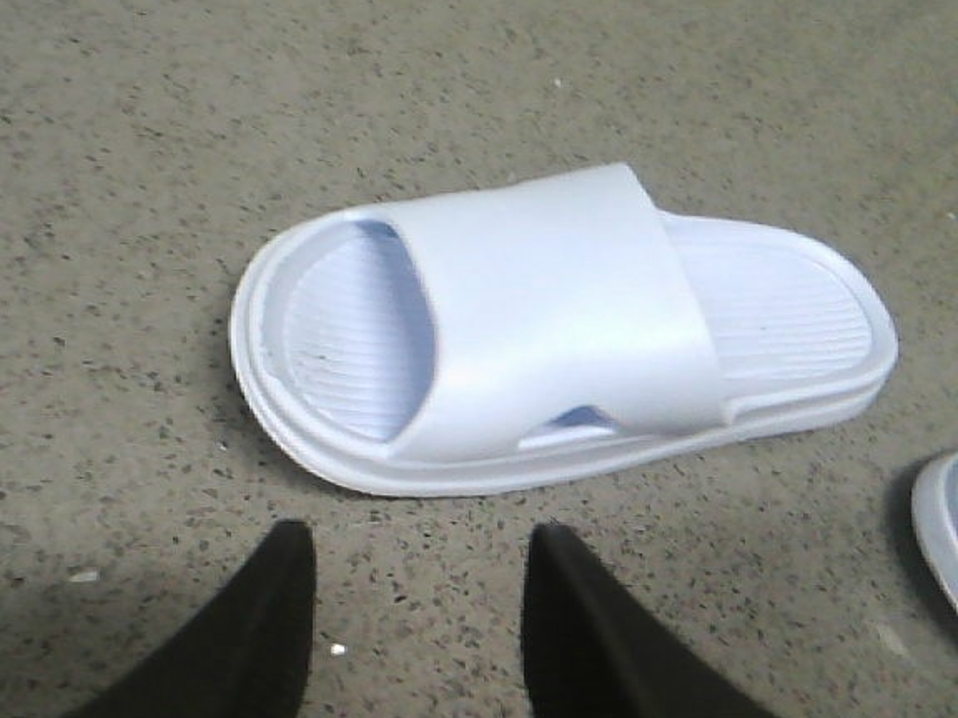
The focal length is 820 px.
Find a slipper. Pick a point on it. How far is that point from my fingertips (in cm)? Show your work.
Where the fingertips would meet: pixel (424, 580), depth ≈ 11.6 cm
Slipper: pixel (543, 331), depth ≈ 21.6 cm
Forward = object depth - fingertip depth = 21.6 - 11.6 = 10.0 cm
Right of the fingertips ≈ 3.1 cm
Down from the fingertips ≈ -3.7 cm
Total distance = √(forward² + right² + down²) = √(10.0² + 3.1² + (-3.7)²) = 11.1 cm
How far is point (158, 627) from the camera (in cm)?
19.5
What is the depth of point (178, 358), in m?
0.232
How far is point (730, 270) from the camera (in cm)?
28.4
